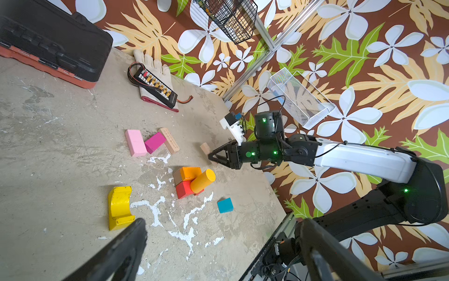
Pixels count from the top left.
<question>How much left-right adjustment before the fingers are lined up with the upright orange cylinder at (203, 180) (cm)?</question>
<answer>4.3 to the left</answer>
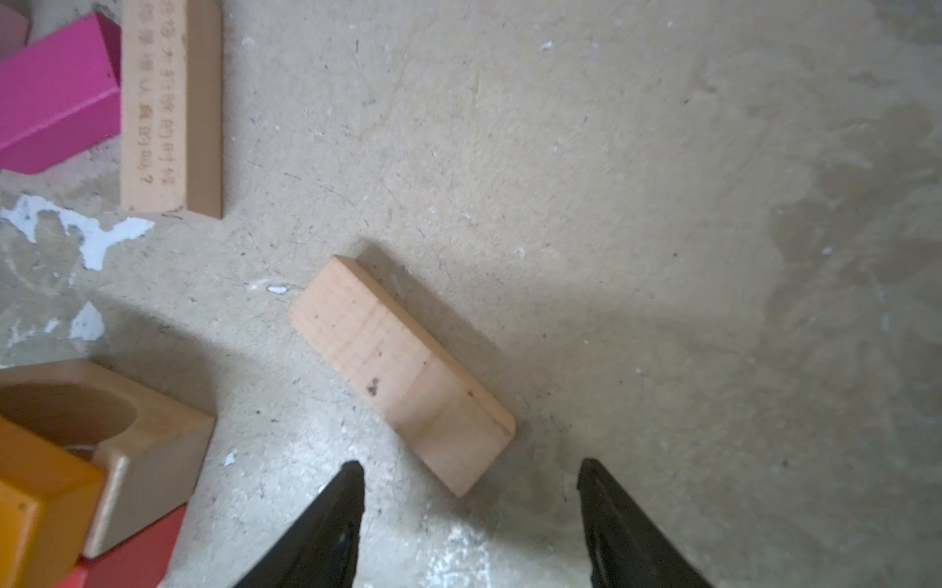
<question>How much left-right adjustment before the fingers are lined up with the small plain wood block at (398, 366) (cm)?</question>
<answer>2.0 to the left</answer>
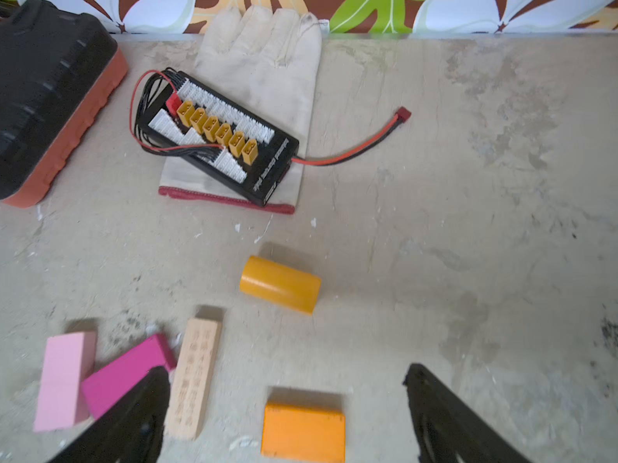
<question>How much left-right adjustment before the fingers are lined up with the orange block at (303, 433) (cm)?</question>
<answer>1.3 to the right</answer>
